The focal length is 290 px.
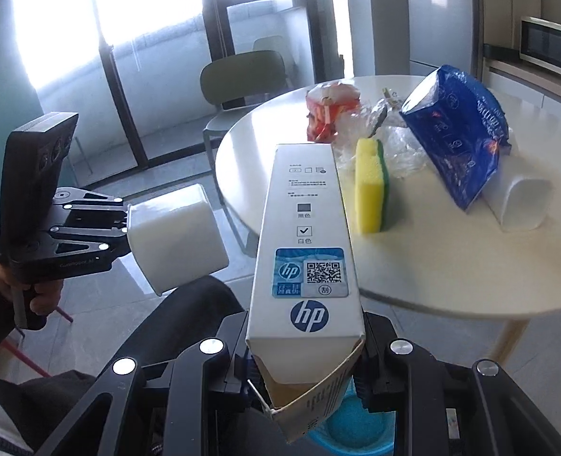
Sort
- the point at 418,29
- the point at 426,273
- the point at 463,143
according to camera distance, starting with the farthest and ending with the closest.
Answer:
the point at 418,29 → the point at 463,143 → the point at 426,273

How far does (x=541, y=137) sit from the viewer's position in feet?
1.16

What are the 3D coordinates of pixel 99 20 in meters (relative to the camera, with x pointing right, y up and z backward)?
(-1.412, 1.529, -1.476)

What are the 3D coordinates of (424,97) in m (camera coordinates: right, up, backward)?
(0.161, 0.149, -0.282)

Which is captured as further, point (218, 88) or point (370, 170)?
point (218, 88)

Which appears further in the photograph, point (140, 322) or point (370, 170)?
point (140, 322)

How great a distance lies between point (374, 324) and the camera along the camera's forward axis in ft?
0.31

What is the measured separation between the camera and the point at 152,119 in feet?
7.27

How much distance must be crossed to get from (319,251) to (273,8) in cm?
242.7

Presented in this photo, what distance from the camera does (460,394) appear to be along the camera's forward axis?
0.204ft

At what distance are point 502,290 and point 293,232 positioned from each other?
0.629ft

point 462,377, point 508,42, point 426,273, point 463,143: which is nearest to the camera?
point 462,377

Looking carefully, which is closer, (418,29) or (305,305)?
(305,305)

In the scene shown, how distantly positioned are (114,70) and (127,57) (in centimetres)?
16.2

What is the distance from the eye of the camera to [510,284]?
0.604 ft

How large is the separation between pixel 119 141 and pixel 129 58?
0.90 metres

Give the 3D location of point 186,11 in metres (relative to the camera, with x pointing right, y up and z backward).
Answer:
(-0.752, 1.609, -1.688)

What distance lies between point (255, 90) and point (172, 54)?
3.403 feet

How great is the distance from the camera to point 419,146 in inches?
11.88

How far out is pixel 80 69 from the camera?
6.181ft

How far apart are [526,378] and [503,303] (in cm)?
92.6

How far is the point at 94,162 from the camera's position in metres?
2.52

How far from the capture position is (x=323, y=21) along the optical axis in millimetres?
1750
